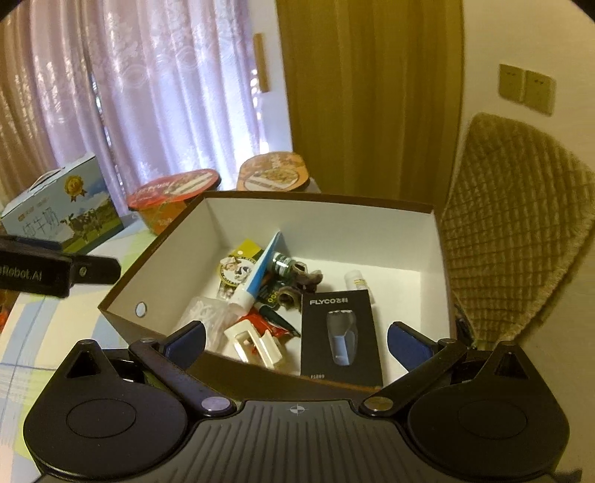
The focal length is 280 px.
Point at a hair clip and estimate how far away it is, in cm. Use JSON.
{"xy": [257, 342], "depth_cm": 28.1}
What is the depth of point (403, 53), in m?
0.498
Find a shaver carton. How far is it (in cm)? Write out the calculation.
Position in the image: (340, 331)
Edge pixels: (301, 338), (376, 338)
Size in pixels = 376 - 301 = 75 px
Actual size ≈ 7.7 cm
Depth = focal length × actual size / size in pixels = 280 × 7.7 / 75 = 28.7 cm
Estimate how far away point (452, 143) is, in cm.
68.1
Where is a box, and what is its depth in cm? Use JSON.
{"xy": [316, 199], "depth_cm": 36.0}
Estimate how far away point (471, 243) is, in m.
0.629
